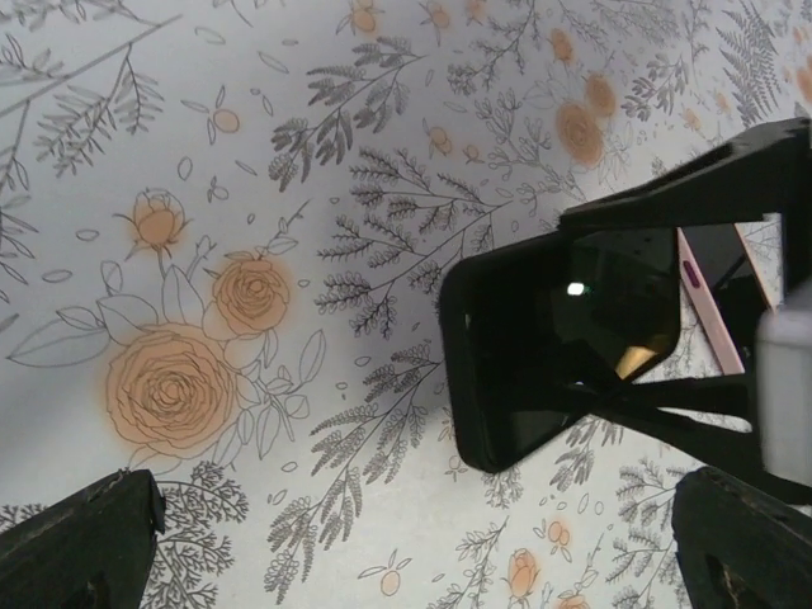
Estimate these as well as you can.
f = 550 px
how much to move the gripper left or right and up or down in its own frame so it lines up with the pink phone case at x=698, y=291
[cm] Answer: 17.7 to the right; 6.4 down
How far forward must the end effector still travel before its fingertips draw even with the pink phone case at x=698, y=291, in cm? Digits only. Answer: 23.9
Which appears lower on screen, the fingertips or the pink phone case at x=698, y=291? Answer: the fingertips
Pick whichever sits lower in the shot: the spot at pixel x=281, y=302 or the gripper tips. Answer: the gripper tips
